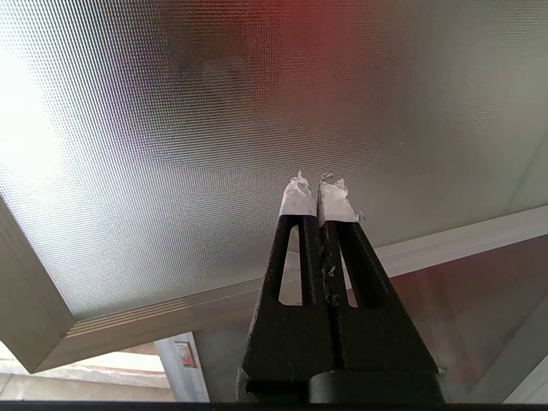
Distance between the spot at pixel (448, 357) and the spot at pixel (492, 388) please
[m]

Approximately 0.137 m

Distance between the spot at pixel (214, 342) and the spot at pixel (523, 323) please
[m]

Approximately 0.466 m

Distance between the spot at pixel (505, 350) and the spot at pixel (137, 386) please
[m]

Approximately 1.035 m

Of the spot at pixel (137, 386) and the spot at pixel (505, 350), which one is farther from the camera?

The spot at pixel (137, 386)

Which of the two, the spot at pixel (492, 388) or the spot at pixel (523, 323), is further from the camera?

The spot at pixel (492, 388)

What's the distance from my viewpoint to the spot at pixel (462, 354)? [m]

Approximately 0.569 m

